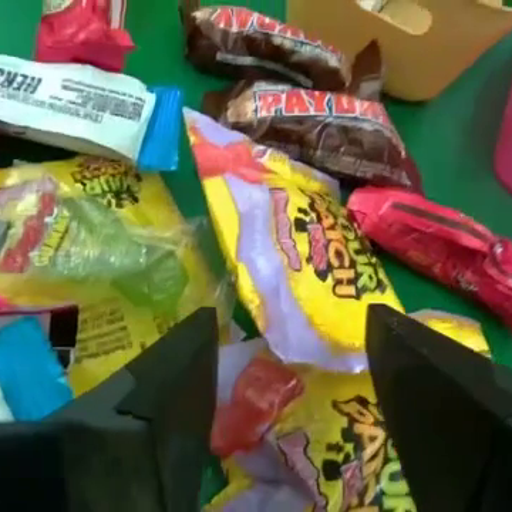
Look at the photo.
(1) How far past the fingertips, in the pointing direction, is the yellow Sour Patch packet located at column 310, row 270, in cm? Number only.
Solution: 2.2
